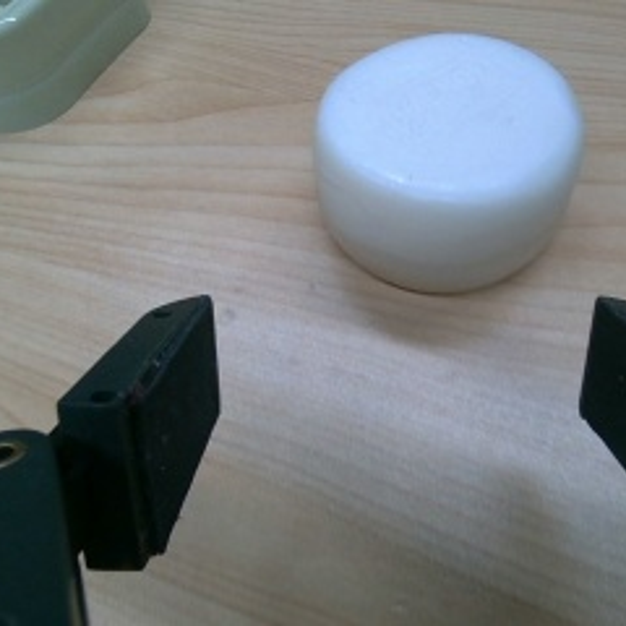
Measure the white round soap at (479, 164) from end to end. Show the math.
True size ≈ 5.9 cm
Endpoints: (316, 164), (577, 164)
Apparent size = 577 - 316 = 261 px
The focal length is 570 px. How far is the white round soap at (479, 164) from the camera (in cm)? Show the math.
Depth = focal length · true size / apparent size = 570 · 5.9 / 261 = 12.9 cm
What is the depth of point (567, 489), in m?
0.119
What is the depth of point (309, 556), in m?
0.116
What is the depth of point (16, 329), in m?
0.151
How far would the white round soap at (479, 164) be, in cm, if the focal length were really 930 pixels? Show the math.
Depth = focal length · true size / apparent size = 930 · 5.9 / 261 = 21.0 cm
